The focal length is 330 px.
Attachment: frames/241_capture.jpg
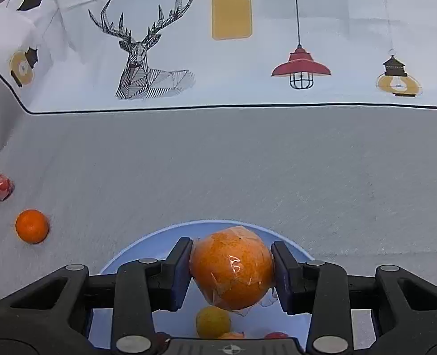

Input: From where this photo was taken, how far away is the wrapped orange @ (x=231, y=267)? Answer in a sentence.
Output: The wrapped orange @ (x=231, y=267) lies at roughly 4.7 in from the camera.
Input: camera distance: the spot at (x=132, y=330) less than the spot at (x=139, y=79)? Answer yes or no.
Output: Yes
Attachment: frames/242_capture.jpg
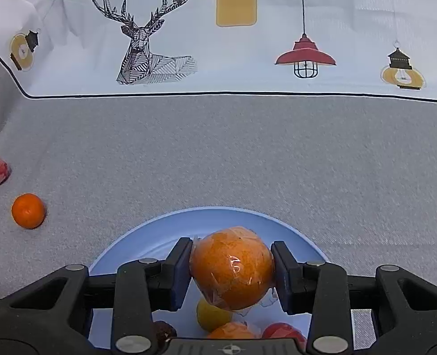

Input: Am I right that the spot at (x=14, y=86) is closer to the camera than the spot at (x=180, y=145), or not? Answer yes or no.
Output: No
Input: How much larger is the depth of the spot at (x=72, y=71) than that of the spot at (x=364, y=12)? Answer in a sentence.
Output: Along the viewing axis, the spot at (x=72, y=71) lies beyond the spot at (x=364, y=12) by 3.8 in.
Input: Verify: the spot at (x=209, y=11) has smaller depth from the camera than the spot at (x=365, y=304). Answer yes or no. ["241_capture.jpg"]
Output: No
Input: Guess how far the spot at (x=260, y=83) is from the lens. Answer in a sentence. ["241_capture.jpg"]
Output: From where the picture was taken, the spot at (x=260, y=83) is about 17.3 in away.
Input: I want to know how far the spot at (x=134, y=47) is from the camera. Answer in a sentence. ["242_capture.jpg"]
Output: The spot at (x=134, y=47) lies at roughly 19.4 in from the camera.
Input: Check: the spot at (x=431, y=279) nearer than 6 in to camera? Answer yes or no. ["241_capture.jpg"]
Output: No
